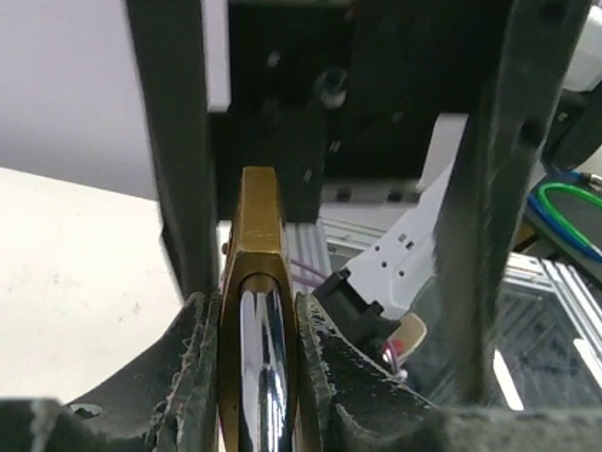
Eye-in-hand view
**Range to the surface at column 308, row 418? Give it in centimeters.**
9.0 cm

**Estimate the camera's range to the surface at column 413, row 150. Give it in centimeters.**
20.9 cm

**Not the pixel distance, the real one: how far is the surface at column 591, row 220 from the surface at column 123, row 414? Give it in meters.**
1.346 m

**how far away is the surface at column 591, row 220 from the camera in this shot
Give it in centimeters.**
124.8 cm

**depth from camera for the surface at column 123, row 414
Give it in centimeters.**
6.7 cm

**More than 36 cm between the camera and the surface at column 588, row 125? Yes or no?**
Yes

